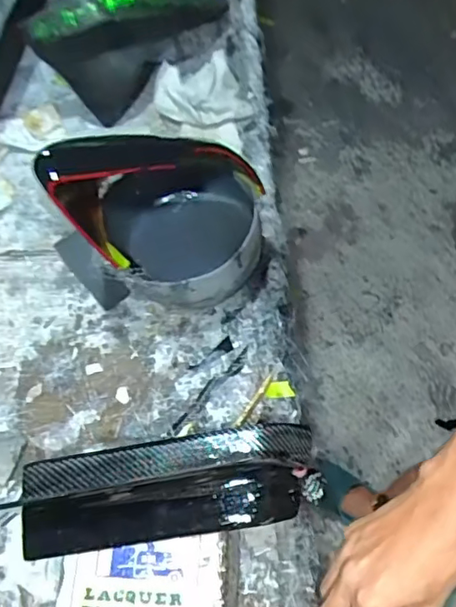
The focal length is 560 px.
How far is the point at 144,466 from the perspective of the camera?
525mm

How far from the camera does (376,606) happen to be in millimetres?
352

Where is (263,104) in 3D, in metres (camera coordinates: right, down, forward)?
(0.050, -0.275, 0.803)

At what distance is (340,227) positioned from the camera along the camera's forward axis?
1.503 meters

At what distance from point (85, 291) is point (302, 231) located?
0.868 meters

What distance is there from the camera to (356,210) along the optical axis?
5.038ft

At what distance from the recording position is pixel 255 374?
65.6cm

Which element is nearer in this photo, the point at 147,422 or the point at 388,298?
the point at 147,422

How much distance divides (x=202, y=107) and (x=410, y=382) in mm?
906

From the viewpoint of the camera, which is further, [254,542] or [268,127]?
[268,127]

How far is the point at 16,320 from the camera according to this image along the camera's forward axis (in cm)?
70.9

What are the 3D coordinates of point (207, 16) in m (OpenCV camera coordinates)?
(-0.026, -0.377, 0.773)

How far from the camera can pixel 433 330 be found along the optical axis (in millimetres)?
1414

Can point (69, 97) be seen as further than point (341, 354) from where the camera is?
No

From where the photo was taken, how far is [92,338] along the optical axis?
69.8cm

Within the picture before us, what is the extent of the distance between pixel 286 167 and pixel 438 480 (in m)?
1.292

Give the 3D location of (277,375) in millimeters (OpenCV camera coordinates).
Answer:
(59, 87, 660)

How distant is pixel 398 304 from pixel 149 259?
849 millimetres

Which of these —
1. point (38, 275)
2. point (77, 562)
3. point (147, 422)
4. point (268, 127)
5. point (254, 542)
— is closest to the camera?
point (77, 562)

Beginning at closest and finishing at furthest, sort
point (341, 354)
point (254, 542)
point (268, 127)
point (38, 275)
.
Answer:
point (254, 542), point (38, 275), point (268, 127), point (341, 354)

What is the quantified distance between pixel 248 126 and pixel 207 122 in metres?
0.056

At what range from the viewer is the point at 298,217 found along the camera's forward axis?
1496 millimetres

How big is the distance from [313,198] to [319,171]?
0.095 metres
